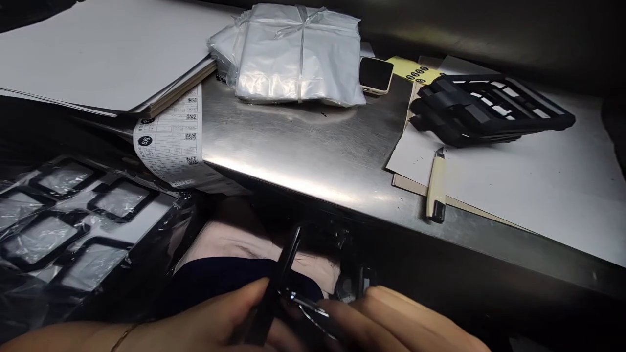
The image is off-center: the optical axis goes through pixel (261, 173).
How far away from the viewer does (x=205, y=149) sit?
219mm

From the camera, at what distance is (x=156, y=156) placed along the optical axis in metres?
0.22

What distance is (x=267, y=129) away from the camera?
243mm

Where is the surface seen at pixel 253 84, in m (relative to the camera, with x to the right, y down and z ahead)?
(-0.013, -0.192, 0.252)

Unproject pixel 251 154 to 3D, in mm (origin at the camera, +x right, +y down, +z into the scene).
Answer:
(-14, -34, 220)

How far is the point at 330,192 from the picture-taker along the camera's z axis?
200mm

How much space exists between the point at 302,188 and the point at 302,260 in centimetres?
32.7

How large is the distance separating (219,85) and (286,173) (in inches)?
10.09

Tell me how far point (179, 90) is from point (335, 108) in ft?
0.87

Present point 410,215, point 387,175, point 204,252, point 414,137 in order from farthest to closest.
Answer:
point 204,252
point 414,137
point 387,175
point 410,215

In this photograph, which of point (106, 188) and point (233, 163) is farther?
point (106, 188)

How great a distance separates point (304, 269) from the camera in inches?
14.40

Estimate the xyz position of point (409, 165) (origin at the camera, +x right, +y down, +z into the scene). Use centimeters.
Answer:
(21.4, -1.3, 22.3)

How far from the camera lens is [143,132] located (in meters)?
0.22

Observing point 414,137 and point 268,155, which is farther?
point 414,137

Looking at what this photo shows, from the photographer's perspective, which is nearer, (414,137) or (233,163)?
(233,163)

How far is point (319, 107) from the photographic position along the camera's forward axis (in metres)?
0.28

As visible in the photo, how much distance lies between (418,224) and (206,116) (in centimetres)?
35.3

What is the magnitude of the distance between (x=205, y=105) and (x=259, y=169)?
181 millimetres

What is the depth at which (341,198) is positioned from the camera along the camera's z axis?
7.75 inches

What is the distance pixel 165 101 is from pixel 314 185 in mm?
267

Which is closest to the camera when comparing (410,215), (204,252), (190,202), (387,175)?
(410,215)

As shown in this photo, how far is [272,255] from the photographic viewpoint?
1.234ft
